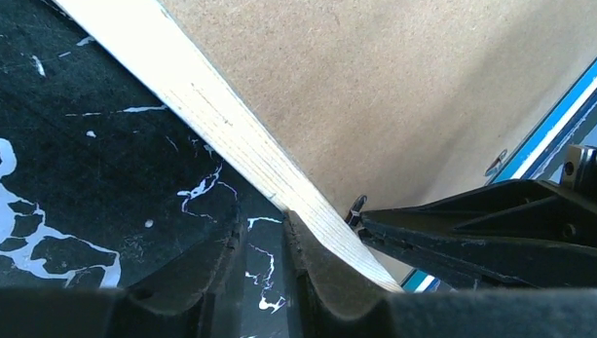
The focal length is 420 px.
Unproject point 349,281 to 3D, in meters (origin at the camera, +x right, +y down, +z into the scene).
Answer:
(0.010, 0.022, 0.083)

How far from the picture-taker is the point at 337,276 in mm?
87

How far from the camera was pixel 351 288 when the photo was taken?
8.0cm

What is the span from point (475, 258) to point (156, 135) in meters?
0.124

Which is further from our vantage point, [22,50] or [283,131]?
[283,131]

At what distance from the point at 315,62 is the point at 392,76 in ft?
0.143

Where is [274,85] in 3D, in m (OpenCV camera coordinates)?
(-0.008, -0.026, 0.128)

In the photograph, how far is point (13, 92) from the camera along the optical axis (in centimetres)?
9.1

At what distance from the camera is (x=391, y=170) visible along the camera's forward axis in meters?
0.203

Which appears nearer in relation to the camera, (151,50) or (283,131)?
(151,50)

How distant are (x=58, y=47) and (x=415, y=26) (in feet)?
0.395

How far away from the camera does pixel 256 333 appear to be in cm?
21.6

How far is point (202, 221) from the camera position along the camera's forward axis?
5.94 inches

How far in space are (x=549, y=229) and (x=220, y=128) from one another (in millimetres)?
142

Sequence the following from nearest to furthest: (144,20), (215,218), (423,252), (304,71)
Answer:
(144,20) < (304,71) < (215,218) < (423,252)

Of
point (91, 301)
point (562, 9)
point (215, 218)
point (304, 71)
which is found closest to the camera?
point (91, 301)

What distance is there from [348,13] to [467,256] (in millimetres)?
101

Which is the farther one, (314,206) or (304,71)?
(314,206)

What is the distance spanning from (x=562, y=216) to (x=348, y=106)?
3.80 inches

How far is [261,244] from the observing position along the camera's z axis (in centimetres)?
18.2

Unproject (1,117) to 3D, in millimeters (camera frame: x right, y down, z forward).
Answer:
(-68, -12, 92)

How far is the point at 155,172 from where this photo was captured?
0.417 feet

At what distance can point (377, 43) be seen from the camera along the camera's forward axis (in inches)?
5.86
